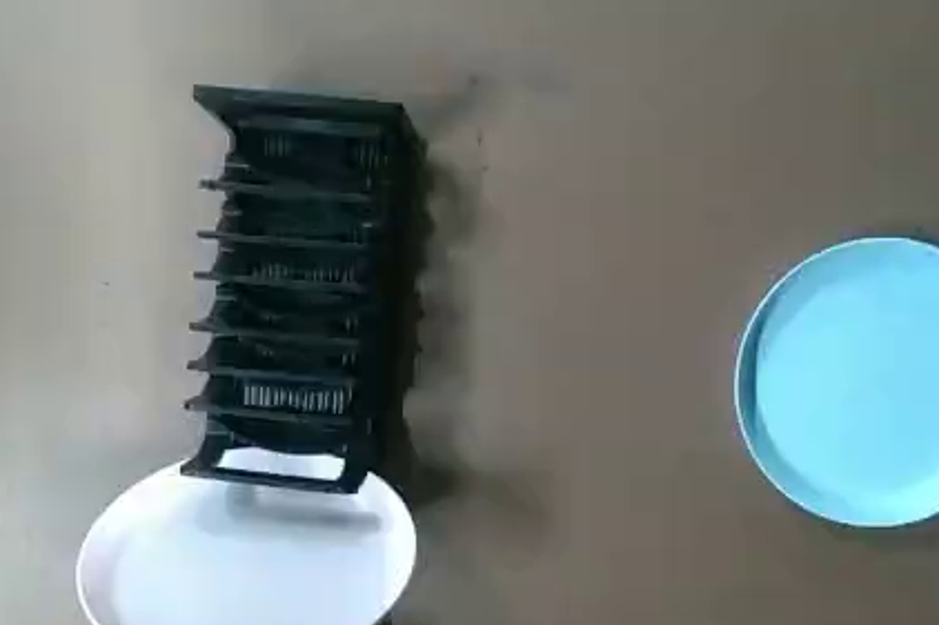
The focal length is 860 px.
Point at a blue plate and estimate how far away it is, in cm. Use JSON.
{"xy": [880, 381], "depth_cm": 56.0}
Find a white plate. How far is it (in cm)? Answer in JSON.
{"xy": [248, 574], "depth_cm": 49.7}
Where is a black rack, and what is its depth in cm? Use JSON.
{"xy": [303, 261], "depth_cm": 53.1}
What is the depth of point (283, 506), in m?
0.54
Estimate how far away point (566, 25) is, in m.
0.55
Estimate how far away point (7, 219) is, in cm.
56.6
